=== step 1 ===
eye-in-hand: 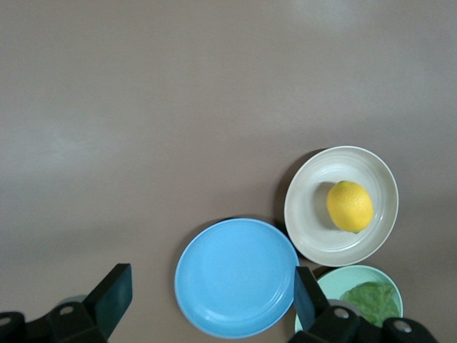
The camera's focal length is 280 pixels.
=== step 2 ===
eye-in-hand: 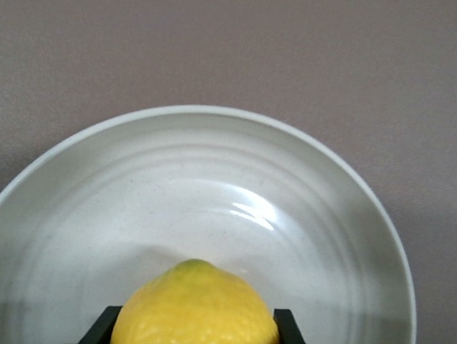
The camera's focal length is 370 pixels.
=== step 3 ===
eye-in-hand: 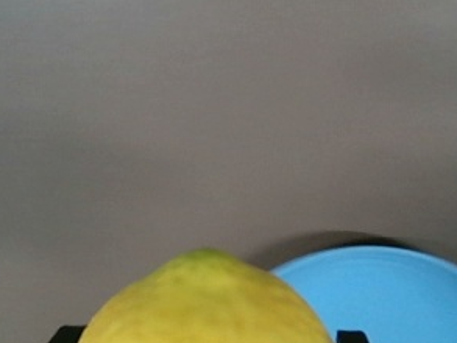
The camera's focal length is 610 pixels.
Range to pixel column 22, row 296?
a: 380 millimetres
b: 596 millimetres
a
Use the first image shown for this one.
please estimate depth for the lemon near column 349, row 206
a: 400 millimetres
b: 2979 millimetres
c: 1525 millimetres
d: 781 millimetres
a
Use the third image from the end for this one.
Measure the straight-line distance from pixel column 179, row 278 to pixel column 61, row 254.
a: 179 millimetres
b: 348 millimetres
a
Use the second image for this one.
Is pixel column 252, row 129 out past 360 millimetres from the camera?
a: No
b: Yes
a
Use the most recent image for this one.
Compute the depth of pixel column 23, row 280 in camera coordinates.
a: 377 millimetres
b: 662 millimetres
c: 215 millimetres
a
